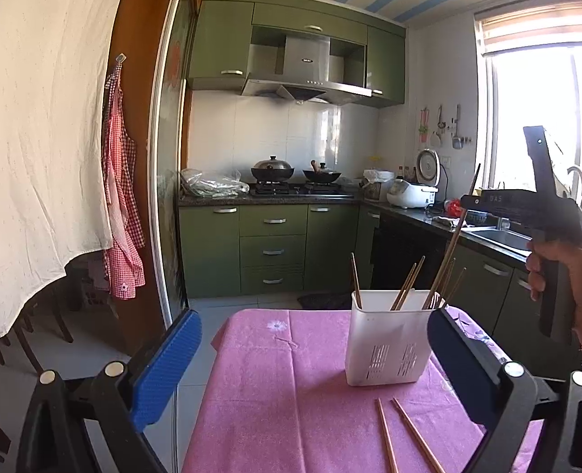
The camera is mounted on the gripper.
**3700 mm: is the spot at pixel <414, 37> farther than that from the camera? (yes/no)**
no

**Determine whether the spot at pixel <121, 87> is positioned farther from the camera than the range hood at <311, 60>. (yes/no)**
no

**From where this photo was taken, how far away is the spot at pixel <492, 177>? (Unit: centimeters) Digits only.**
148.4

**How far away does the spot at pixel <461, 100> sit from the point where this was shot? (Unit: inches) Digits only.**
59.5

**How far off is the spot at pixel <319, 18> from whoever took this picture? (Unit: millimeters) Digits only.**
1635

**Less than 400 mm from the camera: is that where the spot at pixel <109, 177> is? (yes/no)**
no

